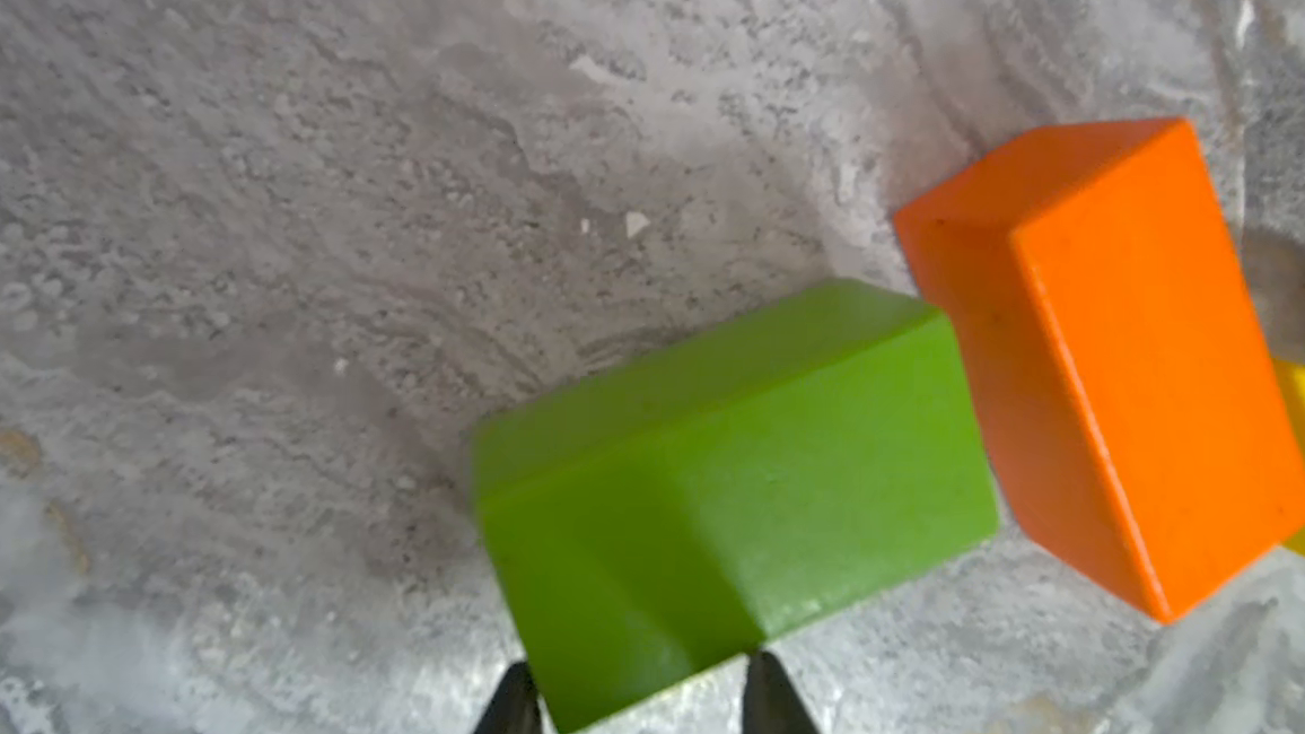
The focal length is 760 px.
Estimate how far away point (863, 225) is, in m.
0.117
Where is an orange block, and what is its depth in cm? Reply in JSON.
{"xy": [1071, 247], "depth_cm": 9.3}
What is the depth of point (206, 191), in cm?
9.8
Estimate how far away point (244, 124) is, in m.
0.098
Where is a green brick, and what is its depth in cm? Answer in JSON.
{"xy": [725, 487], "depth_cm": 8.8}
